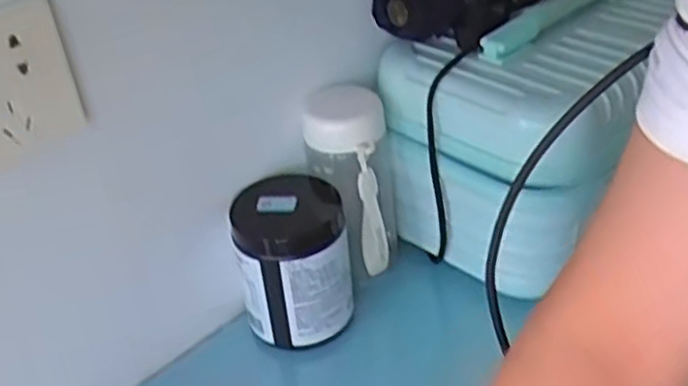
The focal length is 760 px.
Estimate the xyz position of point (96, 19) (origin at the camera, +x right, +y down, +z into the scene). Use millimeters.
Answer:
(-137, -96, 418)

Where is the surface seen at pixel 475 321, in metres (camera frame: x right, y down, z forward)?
(0.117, 0.114, 0.672)

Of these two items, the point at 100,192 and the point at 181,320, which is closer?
the point at 100,192

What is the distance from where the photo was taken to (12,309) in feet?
1.76

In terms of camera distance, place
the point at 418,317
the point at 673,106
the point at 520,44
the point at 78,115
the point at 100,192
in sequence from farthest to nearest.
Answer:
the point at 418,317 > the point at 520,44 > the point at 100,192 > the point at 78,115 > the point at 673,106

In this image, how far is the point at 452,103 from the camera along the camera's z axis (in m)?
0.57

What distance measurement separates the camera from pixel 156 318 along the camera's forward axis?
62.2 cm

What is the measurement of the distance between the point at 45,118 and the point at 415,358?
0.37m

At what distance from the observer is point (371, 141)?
1.913 feet

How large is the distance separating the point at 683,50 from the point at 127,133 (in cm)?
35.9

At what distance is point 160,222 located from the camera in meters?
0.59

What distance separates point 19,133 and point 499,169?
335 millimetres

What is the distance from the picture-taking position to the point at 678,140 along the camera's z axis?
0.27 meters

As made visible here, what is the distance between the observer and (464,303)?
2.200ft

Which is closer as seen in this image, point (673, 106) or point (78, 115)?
point (673, 106)

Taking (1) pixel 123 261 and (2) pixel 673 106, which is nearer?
(2) pixel 673 106

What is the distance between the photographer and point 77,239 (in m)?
0.54

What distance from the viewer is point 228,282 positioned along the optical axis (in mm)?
657

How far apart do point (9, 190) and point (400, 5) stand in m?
0.31

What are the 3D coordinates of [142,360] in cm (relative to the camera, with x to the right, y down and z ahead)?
(-16.7, 13.9, 62.5)

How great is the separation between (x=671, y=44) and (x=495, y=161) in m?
0.29

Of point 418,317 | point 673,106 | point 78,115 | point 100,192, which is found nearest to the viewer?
point 673,106

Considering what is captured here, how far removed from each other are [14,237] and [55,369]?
0.13 metres
